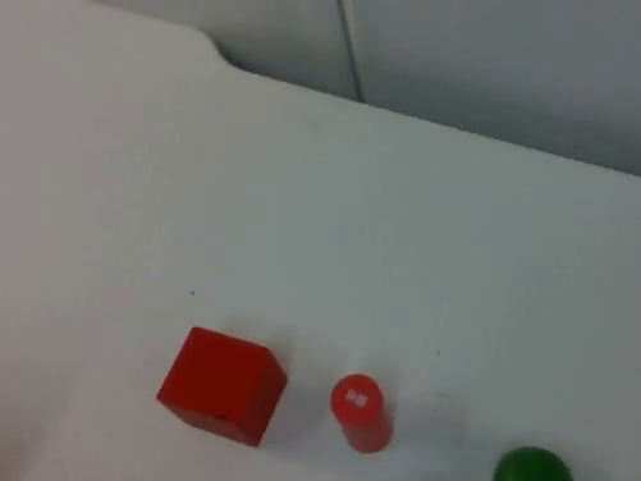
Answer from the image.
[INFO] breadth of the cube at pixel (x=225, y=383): 64mm
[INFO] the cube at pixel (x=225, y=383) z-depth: 440mm
